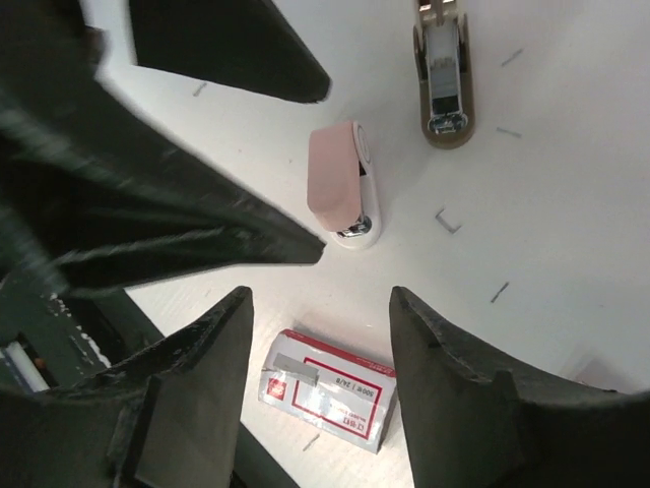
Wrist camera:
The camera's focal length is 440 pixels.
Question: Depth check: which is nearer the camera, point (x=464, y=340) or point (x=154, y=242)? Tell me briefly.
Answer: Point (x=464, y=340) is closer.

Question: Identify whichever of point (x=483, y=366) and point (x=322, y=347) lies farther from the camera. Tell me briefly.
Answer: Point (x=322, y=347) sits farther back.

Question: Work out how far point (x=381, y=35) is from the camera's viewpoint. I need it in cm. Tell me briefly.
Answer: Roughly 25.6 cm.

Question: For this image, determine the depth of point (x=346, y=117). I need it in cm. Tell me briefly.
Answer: Around 25.4 cm.

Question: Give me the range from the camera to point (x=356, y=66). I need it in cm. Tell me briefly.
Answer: That's 25.8 cm.

